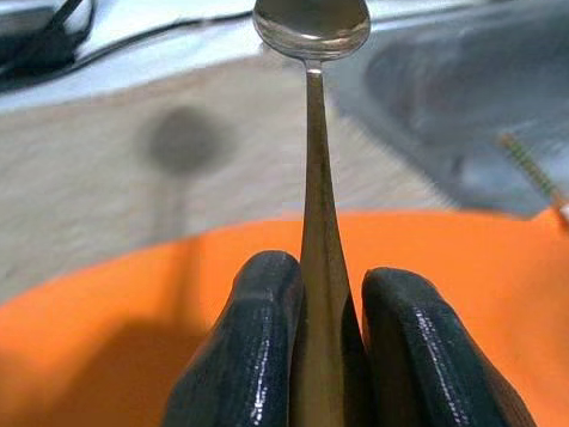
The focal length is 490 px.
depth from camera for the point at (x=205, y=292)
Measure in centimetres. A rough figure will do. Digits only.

18

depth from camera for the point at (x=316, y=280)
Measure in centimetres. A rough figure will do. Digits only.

10

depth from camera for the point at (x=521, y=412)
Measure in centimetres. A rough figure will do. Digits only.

6

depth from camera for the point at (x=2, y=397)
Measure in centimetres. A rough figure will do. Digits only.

14

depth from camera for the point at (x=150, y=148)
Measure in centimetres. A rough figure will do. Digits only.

27

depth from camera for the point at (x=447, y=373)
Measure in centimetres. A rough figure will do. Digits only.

6

